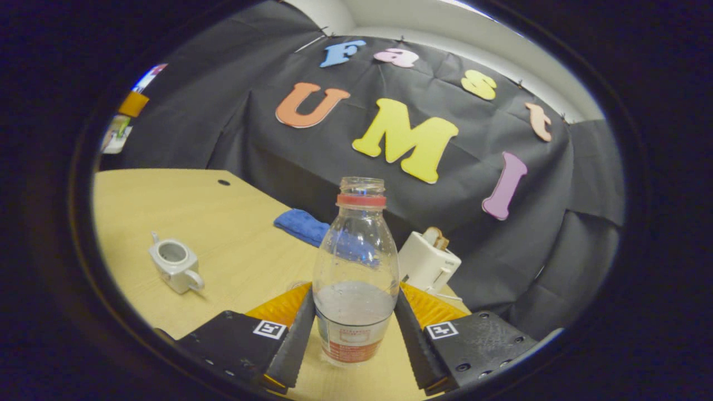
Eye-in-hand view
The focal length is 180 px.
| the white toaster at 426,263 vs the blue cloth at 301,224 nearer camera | The white toaster. |
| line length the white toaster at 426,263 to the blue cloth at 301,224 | 39.7cm. |
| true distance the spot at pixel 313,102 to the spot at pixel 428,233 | 85.4cm. |
